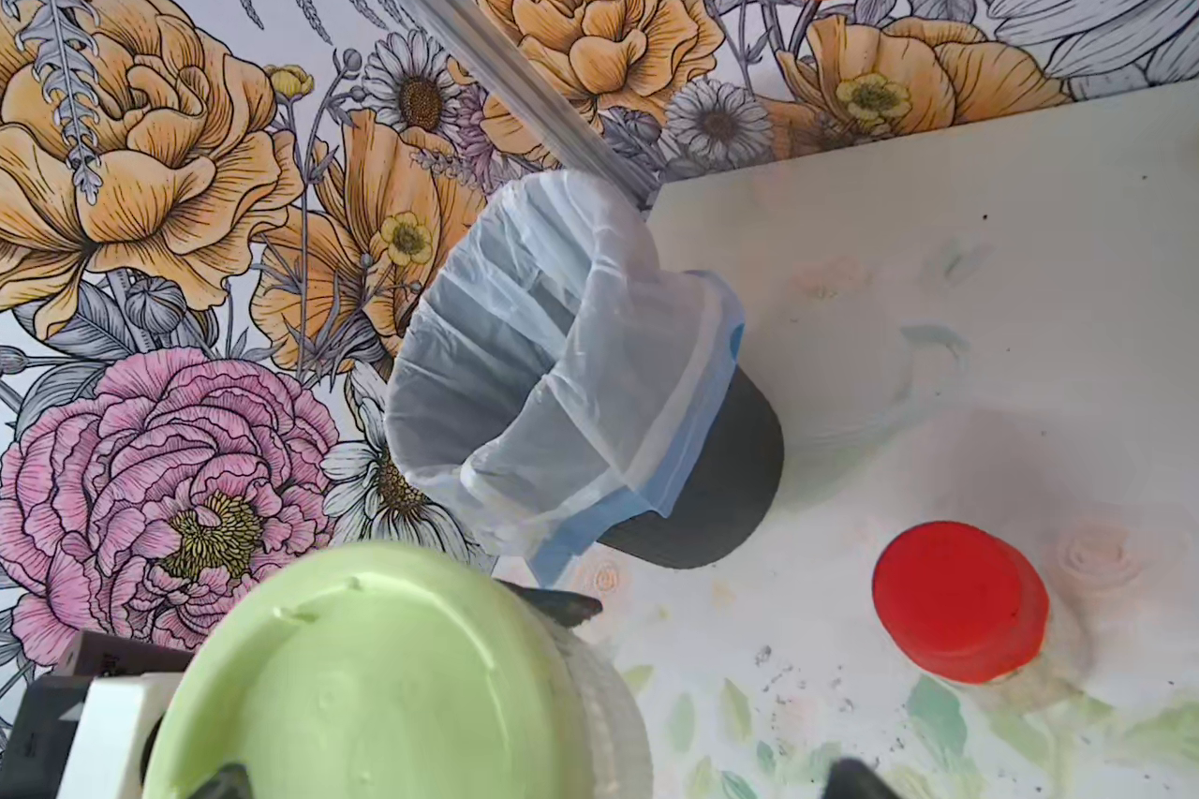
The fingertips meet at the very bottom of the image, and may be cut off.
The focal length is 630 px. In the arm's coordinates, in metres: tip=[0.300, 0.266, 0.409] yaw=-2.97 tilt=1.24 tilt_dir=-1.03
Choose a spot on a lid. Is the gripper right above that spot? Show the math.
Lid: at (395, 738)
Where the gripper would land: (540, 788)
Gap right in the picture ≈ -0.028 m
Gap up in the picture ≈ 0.009 m
Picture right, in the arm's axes = (cos(yaw), sin(yaw)) = (cos(-2.97), sin(-2.97)) = (-0.985, -0.171)
Picture up, in the arm's axes = (-sin(yaw), cos(yaw)) = (0.171, -0.985)
Move = gap right × picture right + gap up × picture up = -0.028 × (-0.985, -0.171) + 0.009 × (0.171, -0.985) = (0.029, -0.004) m
Target = tip + move = (0.300, 0.266) + (0.029, -0.004) = (0.329, 0.262) m
Distance to move = √(0.029² + (-0.004)²) = 0.029 m
Lined up (within 0.02 m)? 0.029 ≥ 0.02, so no
